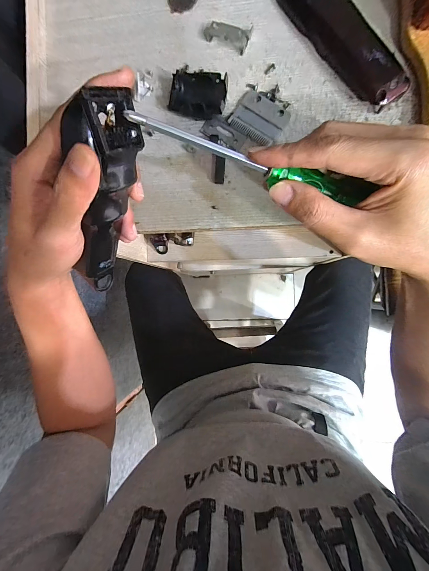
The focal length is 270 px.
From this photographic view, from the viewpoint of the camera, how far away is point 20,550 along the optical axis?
0.214 m

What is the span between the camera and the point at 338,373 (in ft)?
1.721

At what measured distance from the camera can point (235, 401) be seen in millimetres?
477

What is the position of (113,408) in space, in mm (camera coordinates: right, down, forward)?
(-143, 175, 382)

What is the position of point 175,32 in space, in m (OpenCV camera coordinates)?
(-0.037, -0.238, 0.253)

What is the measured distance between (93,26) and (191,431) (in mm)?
482

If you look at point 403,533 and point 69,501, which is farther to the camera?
point 69,501

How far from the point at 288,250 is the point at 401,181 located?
0.355m

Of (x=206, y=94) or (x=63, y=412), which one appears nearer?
(x=206, y=94)

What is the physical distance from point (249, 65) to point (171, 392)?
0.524m

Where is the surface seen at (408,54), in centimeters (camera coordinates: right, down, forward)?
(16.0, -19.1, 22.3)

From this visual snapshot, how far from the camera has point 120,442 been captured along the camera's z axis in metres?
0.848

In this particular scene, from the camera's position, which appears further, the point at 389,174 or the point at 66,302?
the point at 66,302

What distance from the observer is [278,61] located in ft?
0.791

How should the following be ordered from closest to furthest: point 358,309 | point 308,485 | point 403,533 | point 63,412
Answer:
point 403,533
point 308,485
point 63,412
point 358,309

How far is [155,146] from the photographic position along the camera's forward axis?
25.6cm

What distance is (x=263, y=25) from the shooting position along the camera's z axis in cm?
24.2

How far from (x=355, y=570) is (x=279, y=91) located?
0.391m

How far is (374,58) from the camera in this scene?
0.703 feet

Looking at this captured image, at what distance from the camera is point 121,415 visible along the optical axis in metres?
0.865

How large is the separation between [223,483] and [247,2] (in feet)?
1.518

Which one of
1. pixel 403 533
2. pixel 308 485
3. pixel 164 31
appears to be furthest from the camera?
pixel 308 485
